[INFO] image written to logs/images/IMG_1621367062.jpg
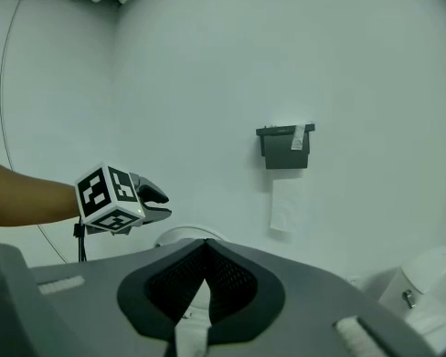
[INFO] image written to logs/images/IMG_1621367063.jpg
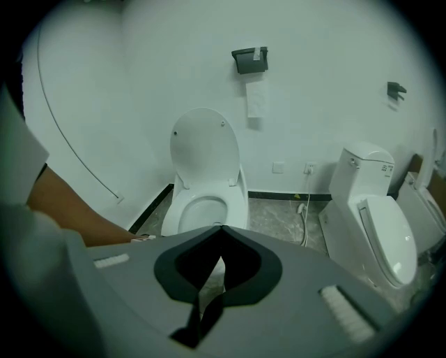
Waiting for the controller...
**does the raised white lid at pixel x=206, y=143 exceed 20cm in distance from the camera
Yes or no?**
yes

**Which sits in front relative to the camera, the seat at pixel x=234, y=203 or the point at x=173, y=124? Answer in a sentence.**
Of the seat at pixel x=234, y=203 and the point at x=173, y=124, the one in front from the camera's view is the seat at pixel x=234, y=203.

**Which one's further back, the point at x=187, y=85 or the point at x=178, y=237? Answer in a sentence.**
Of the point at x=187, y=85 and the point at x=178, y=237, the camera is farther from the point at x=187, y=85.

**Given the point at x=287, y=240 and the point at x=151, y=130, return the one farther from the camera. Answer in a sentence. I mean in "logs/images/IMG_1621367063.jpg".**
Ranking the point at x=287, y=240 and the point at x=151, y=130 by depth, the farther comes out as the point at x=151, y=130.

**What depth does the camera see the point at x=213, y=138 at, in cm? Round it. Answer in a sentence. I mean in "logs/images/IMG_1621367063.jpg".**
The point at x=213, y=138 has a depth from the camera of 49cm.

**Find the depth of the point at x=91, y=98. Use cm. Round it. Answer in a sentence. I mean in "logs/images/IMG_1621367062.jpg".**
The point at x=91, y=98 lies at roughly 64cm from the camera.

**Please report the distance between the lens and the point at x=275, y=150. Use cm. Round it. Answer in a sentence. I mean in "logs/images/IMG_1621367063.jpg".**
Along the camera's viewing axis, the point at x=275, y=150 is 68cm out.

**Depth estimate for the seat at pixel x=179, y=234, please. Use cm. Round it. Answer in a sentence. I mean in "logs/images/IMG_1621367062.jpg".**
The seat at pixel x=179, y=234 has a depth from the camera of 42cm.

